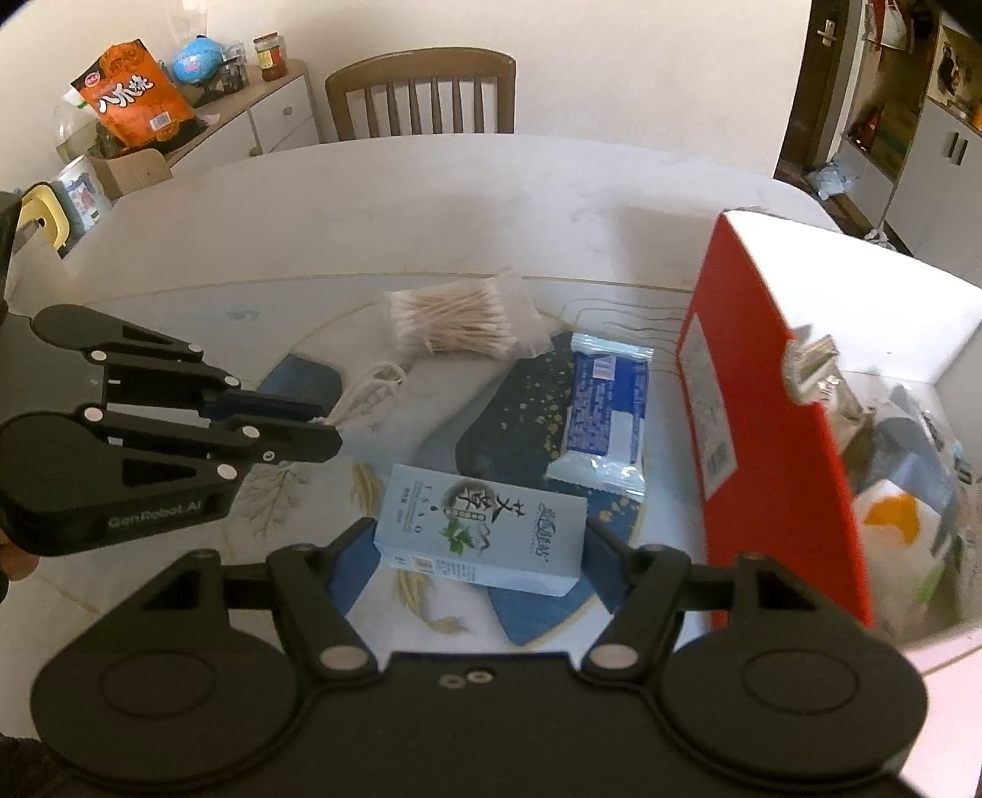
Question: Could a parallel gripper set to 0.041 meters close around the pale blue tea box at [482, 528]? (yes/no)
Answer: Yes

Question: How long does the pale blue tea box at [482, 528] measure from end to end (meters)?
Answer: ~0.059 meters

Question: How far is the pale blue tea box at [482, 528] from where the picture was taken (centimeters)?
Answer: ~12.7 centimeters

